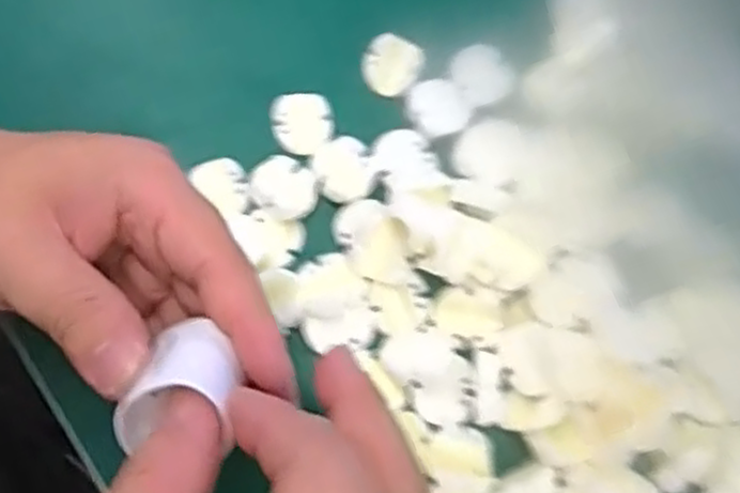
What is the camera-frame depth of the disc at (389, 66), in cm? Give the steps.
Opposite edges: (405, 38), (376, 94)
True size across the line of sight: about 2.8 cm
Size in the image = sqrt((405 - 376)^2 + (94 - 38)^2) = 63 px
Focal length: about 790 px
Depth = focal length * true size / size in the image = 790 * 2.8 / 63 = 35.1 cm
